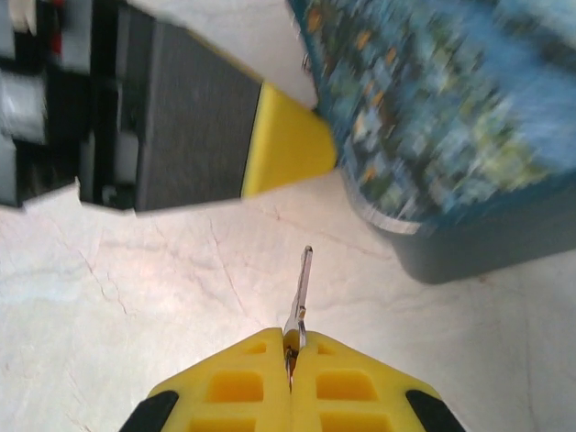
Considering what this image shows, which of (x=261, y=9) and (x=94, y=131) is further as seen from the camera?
(x=261, y=9)

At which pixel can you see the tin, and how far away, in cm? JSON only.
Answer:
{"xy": [436, 115], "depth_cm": 8.1}

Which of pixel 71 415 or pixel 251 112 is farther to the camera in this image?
pixel 71 415

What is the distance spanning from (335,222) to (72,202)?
0.732 feet

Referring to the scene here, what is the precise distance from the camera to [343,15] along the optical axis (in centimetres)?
10.3

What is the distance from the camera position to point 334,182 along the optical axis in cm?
17.8

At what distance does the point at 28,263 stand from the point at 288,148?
275mm

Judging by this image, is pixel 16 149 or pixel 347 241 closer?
pixel 16 149

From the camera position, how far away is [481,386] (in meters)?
0.125

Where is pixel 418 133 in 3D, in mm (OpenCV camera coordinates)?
(30, -19, 81)

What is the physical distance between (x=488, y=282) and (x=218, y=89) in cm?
11.7

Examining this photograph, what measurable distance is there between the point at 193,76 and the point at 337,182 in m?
0.096

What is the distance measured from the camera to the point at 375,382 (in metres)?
0.067

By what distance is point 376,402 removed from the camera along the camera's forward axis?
61mm

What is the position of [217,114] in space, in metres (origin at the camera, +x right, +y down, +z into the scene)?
(-0.020, -0.029, 0.104)

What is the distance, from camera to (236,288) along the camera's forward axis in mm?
186

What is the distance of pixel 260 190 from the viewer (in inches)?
4.46

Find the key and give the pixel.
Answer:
[304,280]

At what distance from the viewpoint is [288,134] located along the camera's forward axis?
0.364ft
